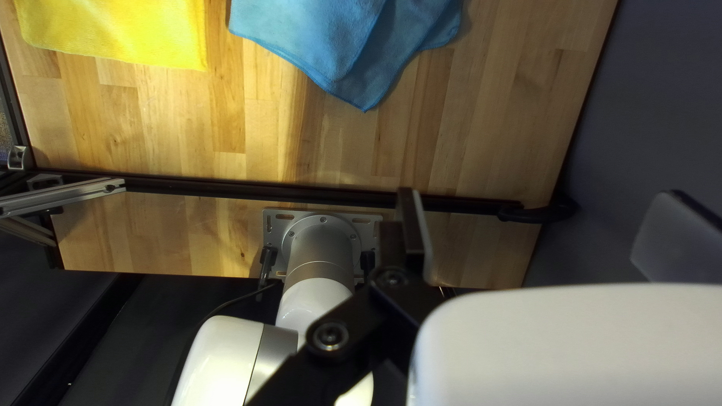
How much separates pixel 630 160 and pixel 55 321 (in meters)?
1.055

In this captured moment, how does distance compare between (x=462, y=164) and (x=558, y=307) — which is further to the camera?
(x=462, y=164)

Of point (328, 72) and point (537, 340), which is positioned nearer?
point (537, 340)

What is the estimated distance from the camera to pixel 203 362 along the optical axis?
34.3cm

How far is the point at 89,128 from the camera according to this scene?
1.768 ft

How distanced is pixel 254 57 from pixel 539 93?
39.5cm

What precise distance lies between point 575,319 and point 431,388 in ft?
0.096

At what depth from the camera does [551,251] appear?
62.3 centimetres

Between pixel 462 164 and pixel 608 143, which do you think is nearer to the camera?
pixel 608 143

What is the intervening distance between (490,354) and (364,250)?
1.890 ft

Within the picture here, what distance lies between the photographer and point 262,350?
358mm

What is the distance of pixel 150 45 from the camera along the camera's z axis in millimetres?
496

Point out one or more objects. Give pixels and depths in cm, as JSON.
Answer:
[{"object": "blue towel", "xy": [349, 39], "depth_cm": 49.1}]

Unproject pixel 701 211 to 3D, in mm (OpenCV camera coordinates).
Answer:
(104, 1, 121)

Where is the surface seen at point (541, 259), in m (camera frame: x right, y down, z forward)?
(0.296, 0.085, 0.654)

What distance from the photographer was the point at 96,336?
0.862m

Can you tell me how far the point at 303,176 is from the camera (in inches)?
23.16

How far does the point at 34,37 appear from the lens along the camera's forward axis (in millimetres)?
479
